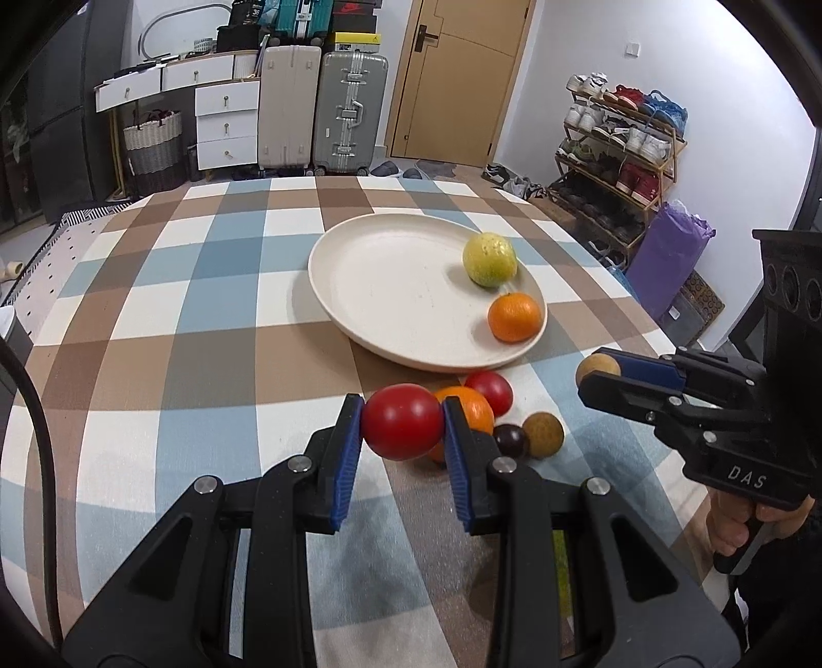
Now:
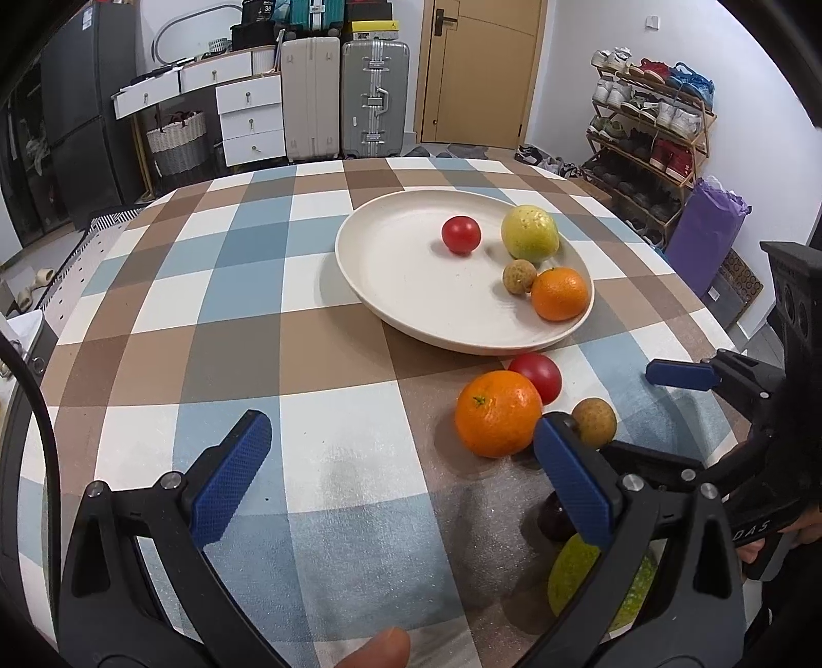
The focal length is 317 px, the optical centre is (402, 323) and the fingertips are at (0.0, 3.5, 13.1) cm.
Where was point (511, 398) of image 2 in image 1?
[465, 410]
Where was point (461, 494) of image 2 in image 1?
[422, 495]
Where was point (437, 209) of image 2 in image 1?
[404, 233]
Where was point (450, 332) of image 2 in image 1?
[412, 350]
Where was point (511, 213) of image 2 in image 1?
[474, 239]
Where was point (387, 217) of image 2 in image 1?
[357, 238]
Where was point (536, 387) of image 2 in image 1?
[488, 401]
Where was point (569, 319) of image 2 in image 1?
[522, 340]
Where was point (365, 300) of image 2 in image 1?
[334, 319]
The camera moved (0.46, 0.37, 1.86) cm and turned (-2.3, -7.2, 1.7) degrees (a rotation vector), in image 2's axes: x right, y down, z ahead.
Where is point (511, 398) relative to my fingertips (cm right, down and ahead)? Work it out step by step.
In image 1: (465, 410)
Lens distortion: small
With the camera's turn undone = (465, 410) rotated by (2.3, 7.2, -1.7) degrees = (509, 397)
Shift in x = 509 − 511 = -2 px, too small to triangulate
Estimated depth ≈ 13.1 cm
Right of the camera ≈ 4.8 cm
Down from the camera ≈ 3.3 cm
Offset = (right, down, depth) − fingertips = (4.8, 3.3, 13.1) − (0.0, 3.5, 13.1) = (4.8, -0.2, 0.0) cm
Between the fingers? maybe
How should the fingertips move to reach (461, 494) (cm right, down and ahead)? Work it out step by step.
In image 1: (422, 495)
Lens distortion: noticeable, but triangulation still works here
With the camera's turn undone = (422, 495) rotated by (2.3, 7.2, -1.7) degrees = (467, 480)
Shift in y = 480 − 494 = -14 px
Pixels from centre = 480 − 323 = 157 px
Depth = (focal length × move down − pixels from centre × move ahead) ÷ shift = (317 × 0.37 − 157 × 1.86) ÷ (-14) = (117.29 − 292.02) ÷ (-14) = -174.73 ÷ (-14) = 12.5 cm
Right of the camera ≈ 2.6 cm
Down from the camera ≈ 7.7 cm
Offset = (right, down, depth) − fingertips = (2.6, 7.7, 12.5) − (0.0, 3.5, 13.1) = (2.6, 4.2, -0.6) cm
Between the fingers? no
